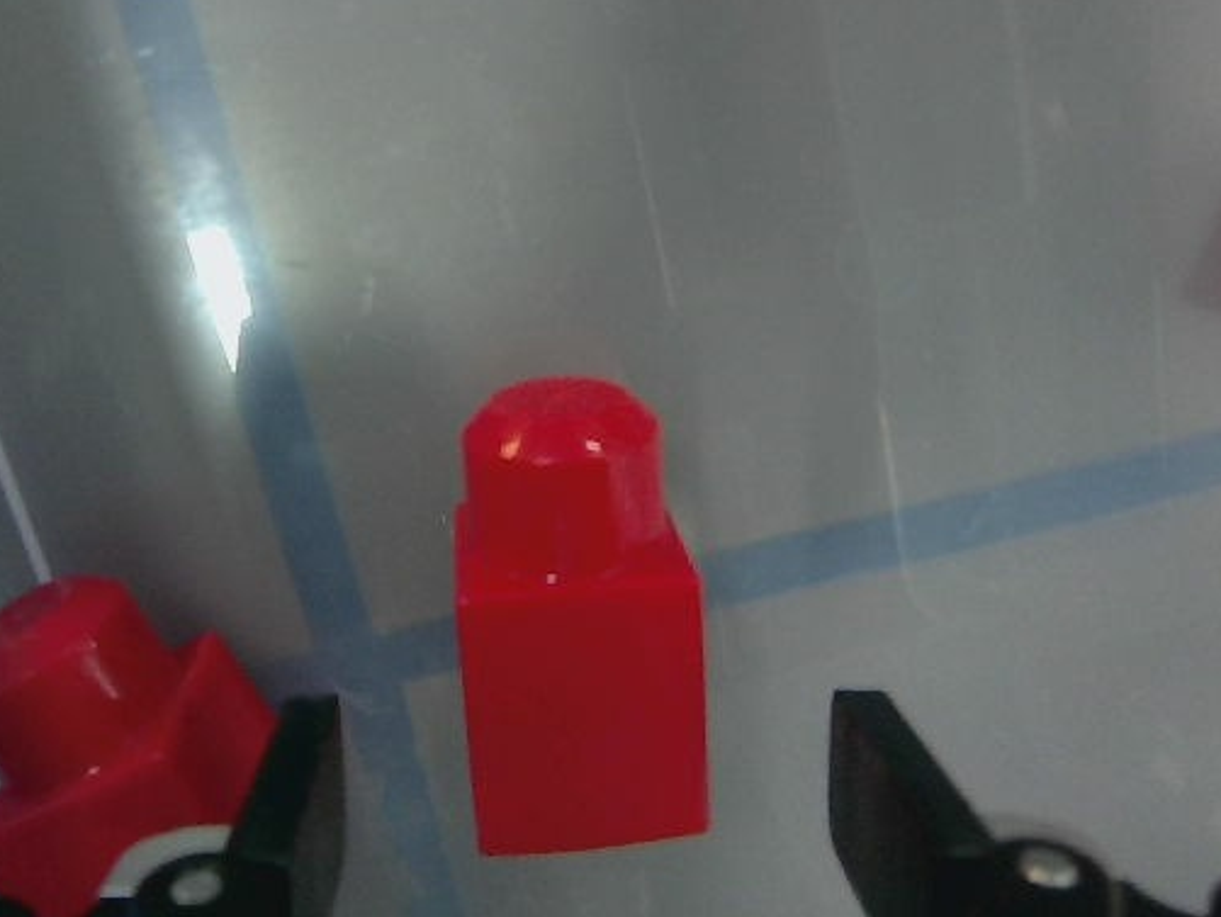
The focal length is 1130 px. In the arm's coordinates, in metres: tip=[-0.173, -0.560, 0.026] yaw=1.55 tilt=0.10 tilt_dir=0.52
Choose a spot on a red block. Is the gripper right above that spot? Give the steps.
Red block: at (577, 580)
Spot straight below the gripper: (582, 744)
Error right in the image ~ -0.002 m
Error up in the image ~ 0.030 m
Image right, in the arm's axes = (cos(yaw), sin(yaw)) = (cos(1.55), sin(1.55)) = (0.021, 1.000)
Image up, in the arm's axes = (-sin(yaw), cos(yaw)) = (-1.000, 0.021)
Move = error right * image right + error up * image up = -0.002 * (0.021, 1.000) + 0.030 * (-1.000, 0.021) = (-0.030, -0.001) m
New position = tip + move = (-0.173, -0.560) + (-0.030, -0.001) = (-0.203, -0.561) m
Length of the move = sqrt((-0.030)**2 + (-0.001)**2) = 0.030 m
Lined up (within 0.02 m)? 0.030 >= 0.02, so no
